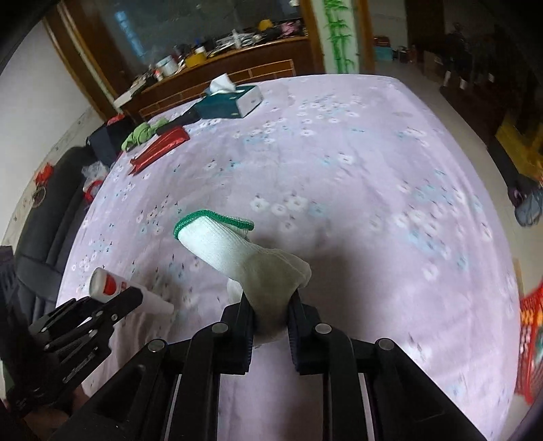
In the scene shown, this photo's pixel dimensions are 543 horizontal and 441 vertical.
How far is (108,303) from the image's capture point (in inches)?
5.03

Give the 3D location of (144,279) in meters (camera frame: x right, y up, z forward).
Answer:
(-0.180, -0.066, 0.260)

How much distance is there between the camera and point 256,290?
0.100m

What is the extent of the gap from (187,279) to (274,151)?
235mm

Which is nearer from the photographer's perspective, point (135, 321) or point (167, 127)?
point (135, 321)

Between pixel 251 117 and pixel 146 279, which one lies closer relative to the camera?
pixel 146 279

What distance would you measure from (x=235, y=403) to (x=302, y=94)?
0.582m

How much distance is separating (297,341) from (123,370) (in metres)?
0.066

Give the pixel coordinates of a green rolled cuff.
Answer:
[231,219]

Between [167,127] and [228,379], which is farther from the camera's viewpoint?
[167,127]

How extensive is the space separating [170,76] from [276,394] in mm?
1280

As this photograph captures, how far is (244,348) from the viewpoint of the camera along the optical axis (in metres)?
0.070

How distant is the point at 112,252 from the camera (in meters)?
0.311

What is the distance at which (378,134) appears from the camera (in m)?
0.289

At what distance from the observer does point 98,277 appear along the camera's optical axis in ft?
0.429

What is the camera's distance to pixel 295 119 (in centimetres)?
36.4

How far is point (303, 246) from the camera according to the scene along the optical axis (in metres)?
0.226

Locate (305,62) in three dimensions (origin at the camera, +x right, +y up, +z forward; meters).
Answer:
(0.176, 0.804, 0.720)
